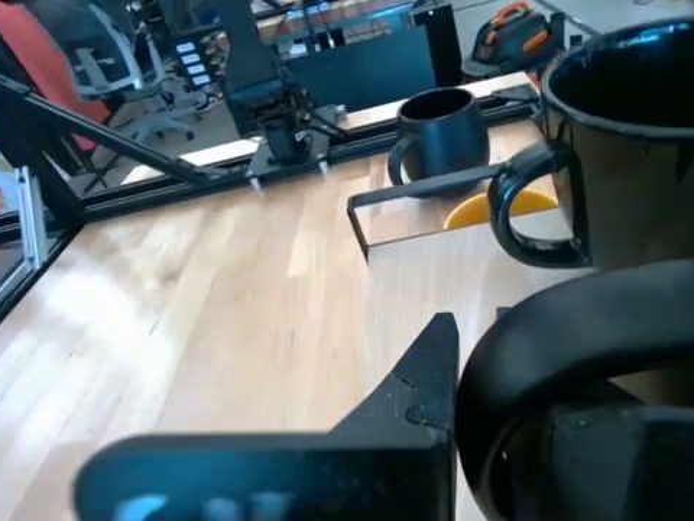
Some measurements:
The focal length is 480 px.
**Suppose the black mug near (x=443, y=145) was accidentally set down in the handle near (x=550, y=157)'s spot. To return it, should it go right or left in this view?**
left

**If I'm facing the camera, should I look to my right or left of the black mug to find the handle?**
left

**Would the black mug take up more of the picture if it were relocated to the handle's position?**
yes

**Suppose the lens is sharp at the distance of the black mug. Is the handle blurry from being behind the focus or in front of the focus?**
in front of the focus

